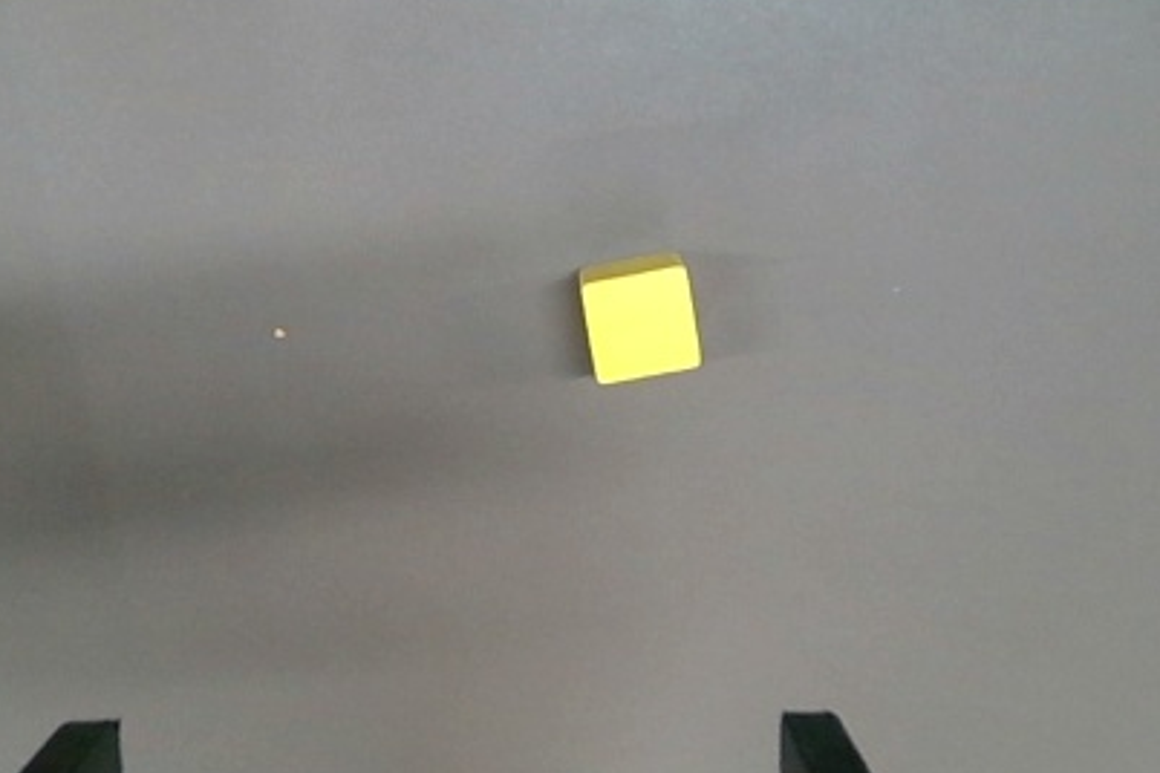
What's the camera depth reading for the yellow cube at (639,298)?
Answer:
Approx. 0.536 m
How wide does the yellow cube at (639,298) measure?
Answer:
Approx. 0.053 m
